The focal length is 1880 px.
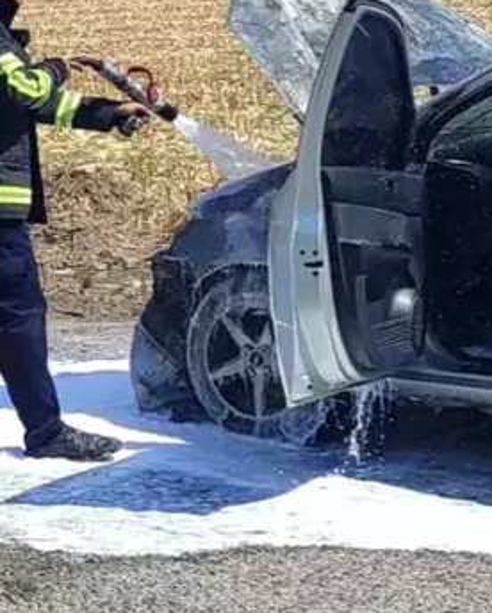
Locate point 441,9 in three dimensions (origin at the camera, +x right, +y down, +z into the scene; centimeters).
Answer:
(75, -114, 713)

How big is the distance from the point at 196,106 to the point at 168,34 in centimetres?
1601

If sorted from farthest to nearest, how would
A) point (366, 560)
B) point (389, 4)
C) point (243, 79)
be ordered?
point (243, 79) → point (389, 4) → point (366, 560)

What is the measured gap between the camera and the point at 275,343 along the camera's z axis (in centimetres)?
595

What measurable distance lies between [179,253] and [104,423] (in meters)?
0.71

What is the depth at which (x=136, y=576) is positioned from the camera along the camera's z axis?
5236 millimetres

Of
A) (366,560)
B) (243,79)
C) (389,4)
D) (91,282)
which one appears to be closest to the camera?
(366,560)

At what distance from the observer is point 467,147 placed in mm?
6574

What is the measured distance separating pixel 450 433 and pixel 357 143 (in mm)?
1215

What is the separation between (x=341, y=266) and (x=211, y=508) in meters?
0.87

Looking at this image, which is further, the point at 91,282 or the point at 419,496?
the point at 91,282

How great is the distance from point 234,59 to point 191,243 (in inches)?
766

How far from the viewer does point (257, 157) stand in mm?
7258

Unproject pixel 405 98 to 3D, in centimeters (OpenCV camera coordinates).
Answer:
(53, -70, 625)

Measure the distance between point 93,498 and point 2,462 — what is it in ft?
2.14

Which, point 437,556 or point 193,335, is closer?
point 437,556

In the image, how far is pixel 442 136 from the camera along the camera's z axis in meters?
6.54

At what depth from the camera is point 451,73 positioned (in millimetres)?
6747

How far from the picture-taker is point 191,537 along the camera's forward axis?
559cm

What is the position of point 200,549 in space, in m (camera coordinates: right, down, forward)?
(-0.13, 0.70, 5.46)

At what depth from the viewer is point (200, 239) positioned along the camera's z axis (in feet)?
22.5

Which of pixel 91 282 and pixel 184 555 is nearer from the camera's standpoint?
pixel 184 555

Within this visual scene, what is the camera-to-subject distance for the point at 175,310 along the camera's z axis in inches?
274
